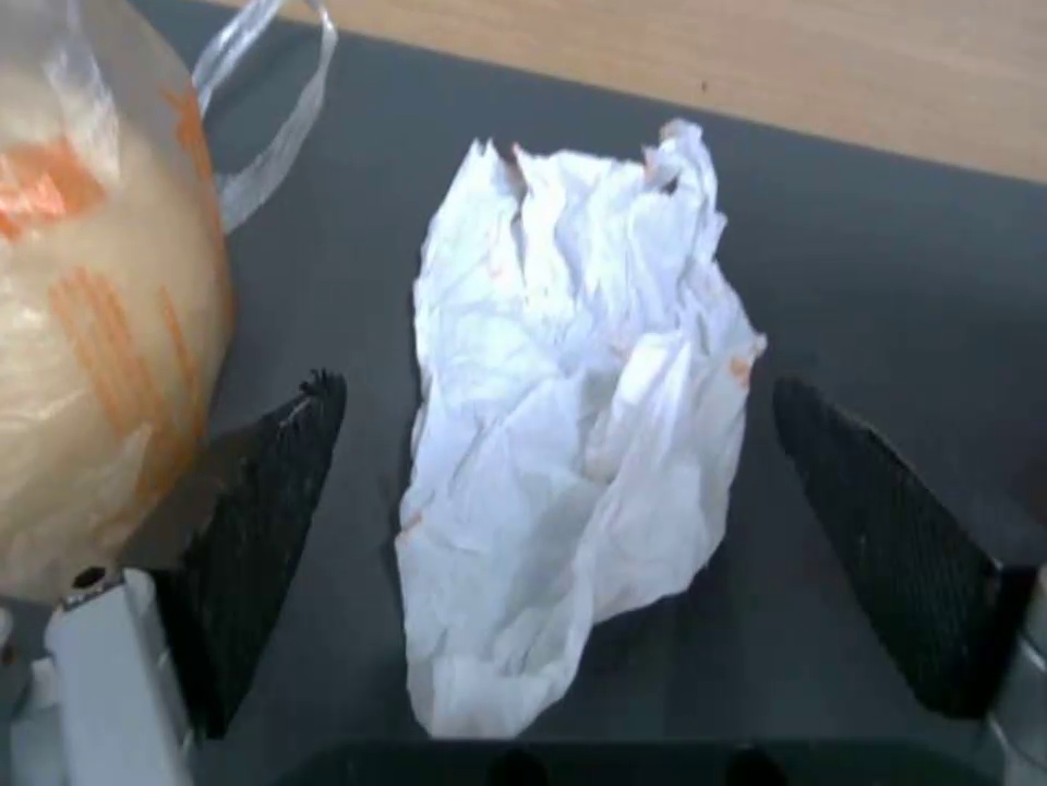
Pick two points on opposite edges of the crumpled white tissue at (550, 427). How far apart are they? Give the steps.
Real size ~ 7.5 cm
Endpoints: (416, 418), (742, 442)
Apparent size = sqrt((742 - 416)**2 + (442 - 418)**2) = 327 px
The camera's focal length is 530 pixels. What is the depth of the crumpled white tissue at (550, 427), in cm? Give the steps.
Distance = focal length * real size / apparent size = 530 * 7.5 / 327 = 12.2 cm
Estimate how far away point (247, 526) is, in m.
0.086
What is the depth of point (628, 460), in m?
0.109
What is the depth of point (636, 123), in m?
0.201
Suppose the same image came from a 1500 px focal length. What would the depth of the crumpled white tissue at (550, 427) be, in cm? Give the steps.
Distance = focal length * real size / apparent size = 1500 * 7.5 / 327 = 34.4 cm
